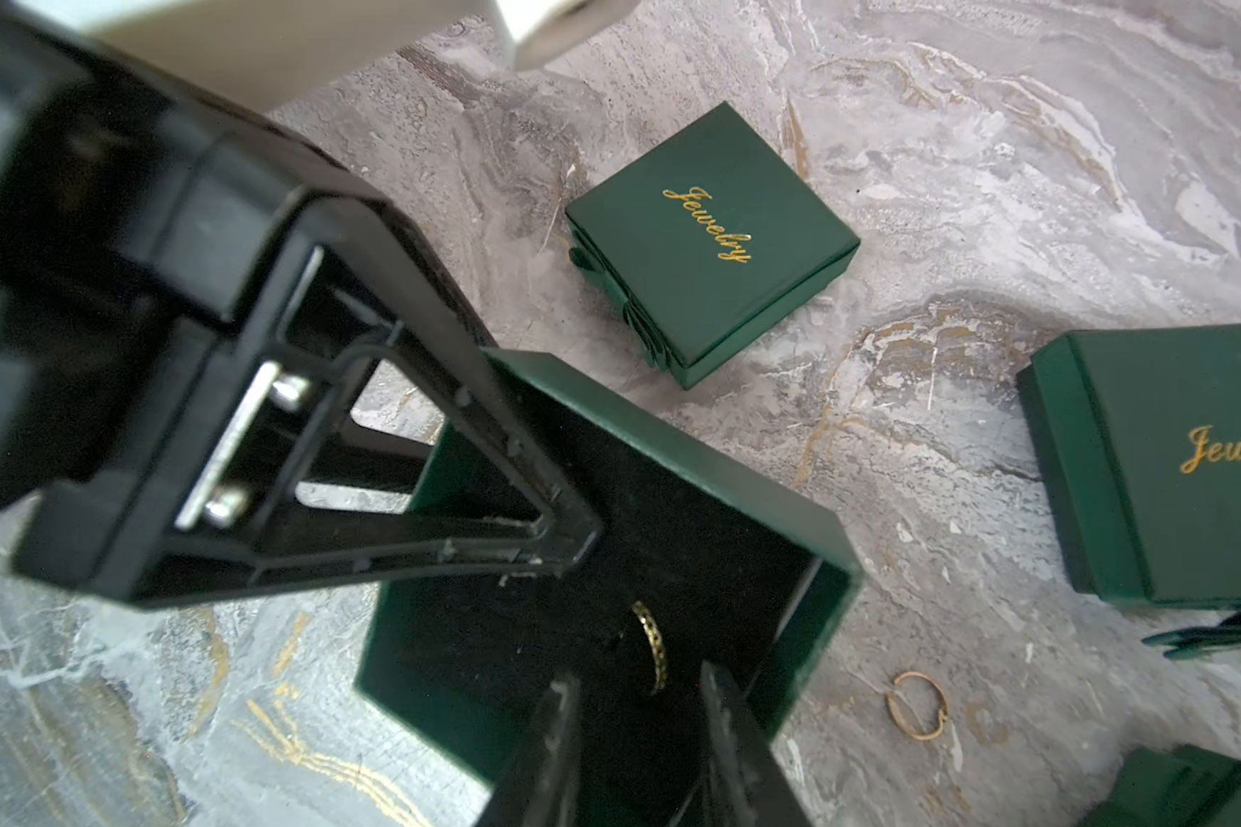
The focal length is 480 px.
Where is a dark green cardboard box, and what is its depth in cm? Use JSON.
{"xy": [709, 240], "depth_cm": 19.0}
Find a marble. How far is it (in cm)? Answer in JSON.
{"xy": [1077, 162], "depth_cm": 23.2}
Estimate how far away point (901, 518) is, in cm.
19.1
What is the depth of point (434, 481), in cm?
10.4
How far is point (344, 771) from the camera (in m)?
0.176
